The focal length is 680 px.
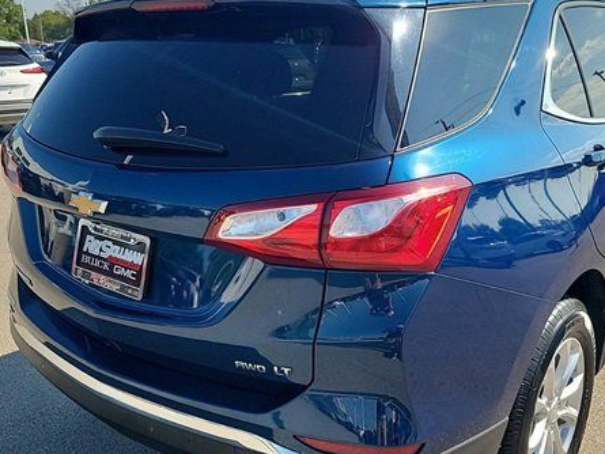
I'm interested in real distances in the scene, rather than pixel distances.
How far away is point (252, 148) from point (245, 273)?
0.32 meters

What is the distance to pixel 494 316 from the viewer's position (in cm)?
183

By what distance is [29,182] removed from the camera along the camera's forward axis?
91.4 inches

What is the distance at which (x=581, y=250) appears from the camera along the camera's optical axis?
7.17ft

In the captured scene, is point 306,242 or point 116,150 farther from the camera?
point 116,150

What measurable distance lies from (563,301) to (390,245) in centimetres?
88

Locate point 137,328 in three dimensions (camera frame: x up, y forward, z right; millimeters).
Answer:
(-288, 1953, -466)

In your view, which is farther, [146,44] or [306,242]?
[146,44]

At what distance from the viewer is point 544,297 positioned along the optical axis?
200cm

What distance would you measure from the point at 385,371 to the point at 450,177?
1.70 ft

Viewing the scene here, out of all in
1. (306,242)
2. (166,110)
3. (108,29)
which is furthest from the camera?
(108,29)

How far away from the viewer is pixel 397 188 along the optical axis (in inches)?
64.2

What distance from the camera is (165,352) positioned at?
1.92m

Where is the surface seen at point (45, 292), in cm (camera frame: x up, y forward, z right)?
(-22, 232, -86)

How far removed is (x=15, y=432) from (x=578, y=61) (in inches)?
109

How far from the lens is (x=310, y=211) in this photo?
1637 mm

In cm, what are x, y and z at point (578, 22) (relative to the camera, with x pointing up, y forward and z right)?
(81, 263, 109)

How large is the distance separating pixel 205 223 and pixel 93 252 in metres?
0.50

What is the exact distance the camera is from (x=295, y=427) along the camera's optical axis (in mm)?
1706

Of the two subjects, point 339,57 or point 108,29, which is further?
point 108,29

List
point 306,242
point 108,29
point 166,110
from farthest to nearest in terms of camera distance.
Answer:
point 108,29 → point 166,110 → point 306,242

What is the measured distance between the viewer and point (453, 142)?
1.79 meters

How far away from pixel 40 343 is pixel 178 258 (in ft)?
2.62
